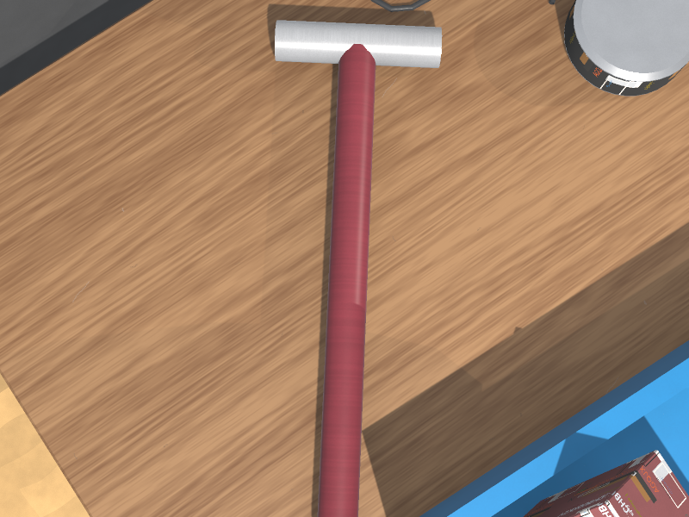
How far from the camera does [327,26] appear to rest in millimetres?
632

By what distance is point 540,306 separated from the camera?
623 millimetres

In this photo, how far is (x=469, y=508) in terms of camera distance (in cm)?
52.6

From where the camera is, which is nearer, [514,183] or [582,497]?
[582,497]

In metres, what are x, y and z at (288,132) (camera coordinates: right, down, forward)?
(-0.038, -0.085, 0.644)

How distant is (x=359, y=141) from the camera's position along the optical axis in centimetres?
61.7

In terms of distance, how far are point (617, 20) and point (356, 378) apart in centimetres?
28.8

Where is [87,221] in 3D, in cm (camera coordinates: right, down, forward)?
(-17.0, -2.4, 63.1)

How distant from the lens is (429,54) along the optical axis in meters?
0.63

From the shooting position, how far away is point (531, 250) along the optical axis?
0.63 metres

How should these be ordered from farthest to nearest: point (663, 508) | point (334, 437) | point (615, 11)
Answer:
point (615, 11), point (334, 437), point (663, 508)

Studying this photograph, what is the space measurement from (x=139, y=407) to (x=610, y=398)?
294mm

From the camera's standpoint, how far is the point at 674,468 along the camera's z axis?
60.1 centimetres

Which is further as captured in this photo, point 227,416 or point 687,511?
point 227,416

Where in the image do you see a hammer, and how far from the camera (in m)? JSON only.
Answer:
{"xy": [350, 224], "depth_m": 0.606}

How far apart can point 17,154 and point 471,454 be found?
35.8 centimetres

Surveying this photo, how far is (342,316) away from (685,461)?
0.772 feet

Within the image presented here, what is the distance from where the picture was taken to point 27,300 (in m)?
0.62
